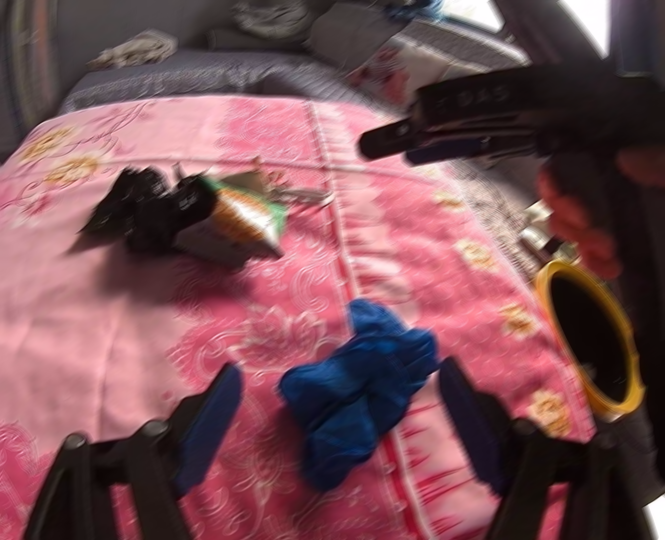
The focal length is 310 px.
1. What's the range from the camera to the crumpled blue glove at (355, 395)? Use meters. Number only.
0.150
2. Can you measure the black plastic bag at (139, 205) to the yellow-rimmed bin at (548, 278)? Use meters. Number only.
0.489
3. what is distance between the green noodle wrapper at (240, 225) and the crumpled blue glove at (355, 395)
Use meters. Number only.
0.127
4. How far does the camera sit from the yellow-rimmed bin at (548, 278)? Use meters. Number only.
0.364
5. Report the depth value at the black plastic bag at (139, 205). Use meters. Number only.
0.199
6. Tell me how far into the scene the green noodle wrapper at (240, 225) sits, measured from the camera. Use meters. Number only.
0.195
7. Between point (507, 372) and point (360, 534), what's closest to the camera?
point (360, 534)
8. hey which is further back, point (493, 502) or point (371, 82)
point (371, 82)
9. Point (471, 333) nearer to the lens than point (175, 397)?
no
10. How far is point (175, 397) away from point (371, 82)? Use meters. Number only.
1.390
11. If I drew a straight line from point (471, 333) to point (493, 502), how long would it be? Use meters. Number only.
0.129
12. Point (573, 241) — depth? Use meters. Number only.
0.134
